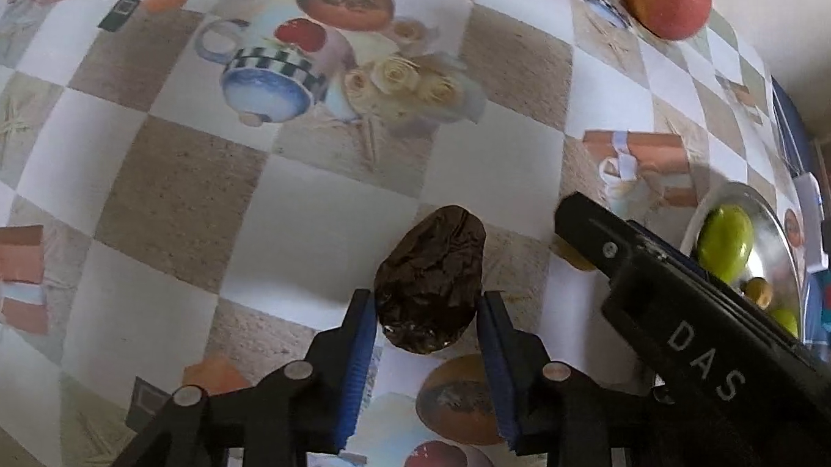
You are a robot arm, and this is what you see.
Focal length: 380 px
If a crop mistakenly cut the green fruit at (726, 238) out of the photo, which half was kept, right or left?
Answer: left
Suppose an object were set at the exact midpoint of the green fruit at (726, 238) and the dark brown wrinkled fruit at (431, 282). Would it show up left of the green fruit at (726, 238) in the image?
Answer: yes
